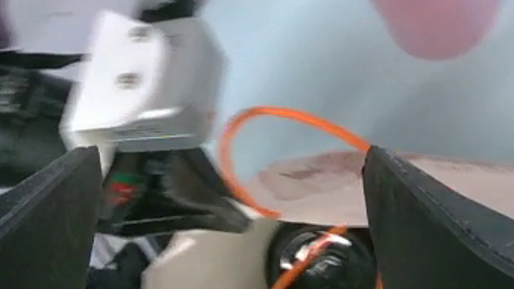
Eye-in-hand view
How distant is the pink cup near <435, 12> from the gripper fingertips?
Around 37.9 cm, I'd say.

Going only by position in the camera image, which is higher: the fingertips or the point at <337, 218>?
The fingertips are higher in the camera image.

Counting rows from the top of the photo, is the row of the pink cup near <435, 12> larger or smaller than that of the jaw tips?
The row number is smaller for the pink cup near <435, 12>.

